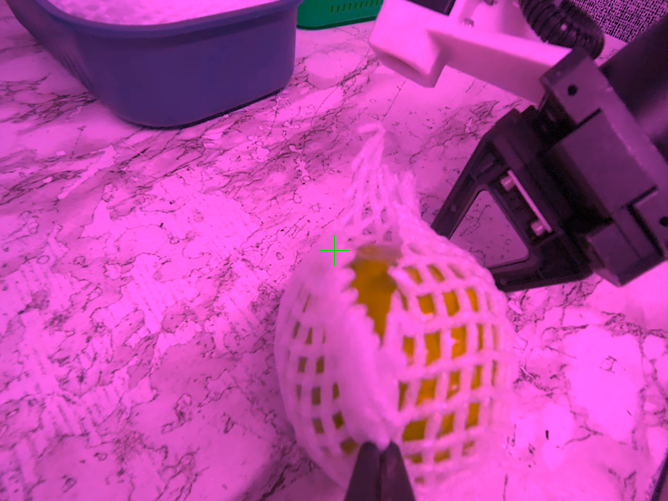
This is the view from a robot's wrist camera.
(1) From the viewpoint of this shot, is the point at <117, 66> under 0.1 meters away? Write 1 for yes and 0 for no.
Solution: 0
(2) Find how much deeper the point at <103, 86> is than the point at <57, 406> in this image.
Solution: 0.089 meters
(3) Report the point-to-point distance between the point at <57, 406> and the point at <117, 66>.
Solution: 0.168 meters
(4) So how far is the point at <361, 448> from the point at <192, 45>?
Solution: 0.224 meters
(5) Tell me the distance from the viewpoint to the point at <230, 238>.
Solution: 0.206 meters
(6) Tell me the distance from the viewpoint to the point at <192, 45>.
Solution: 0.225 meters
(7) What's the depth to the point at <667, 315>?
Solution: 0.191 meters
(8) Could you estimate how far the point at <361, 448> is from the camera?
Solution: 0.090 meters
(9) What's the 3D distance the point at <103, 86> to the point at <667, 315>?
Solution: 0.354 meters
